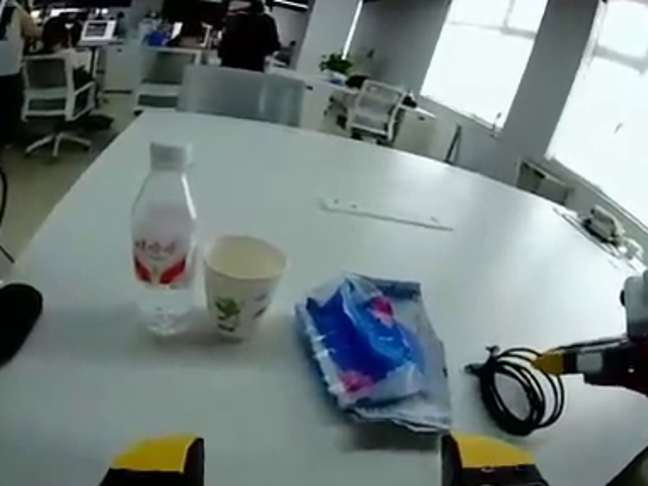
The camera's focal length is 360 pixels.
If the paper cup at 242,286 were moved to the other side of the blue plastic packet at 373,349, which way would it travel in the picture, right or left?
A: left B: right
B: right
If the robot clears objects from right to left in the image, which does it pick first, the paper cup at 242,286 or the blue plastic packet at 373,349?
A: the paper cup B: the blue plastic packet
B: the blue plastic packet
